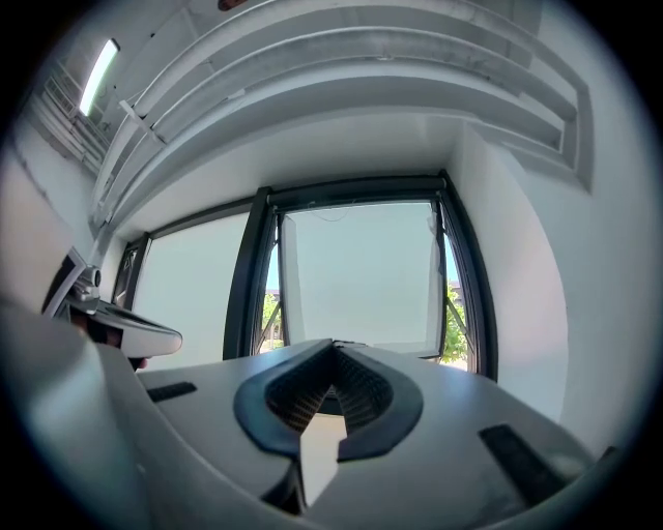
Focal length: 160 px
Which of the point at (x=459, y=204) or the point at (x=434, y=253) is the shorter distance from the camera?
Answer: It's the point at (x=459, y=204).
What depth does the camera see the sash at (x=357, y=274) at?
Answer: Approximately 740 mm.
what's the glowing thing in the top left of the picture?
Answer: a ceiling tube light
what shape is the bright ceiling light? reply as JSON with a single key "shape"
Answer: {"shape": "long thin bar"}
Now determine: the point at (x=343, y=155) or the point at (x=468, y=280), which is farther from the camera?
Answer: the point at (x=343, y=155)
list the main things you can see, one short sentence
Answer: I can see dark-framed windows, white walls, pale rails overhead, a lit ceiling light, some greenery outside and a grey gripper with black ridged jaws.
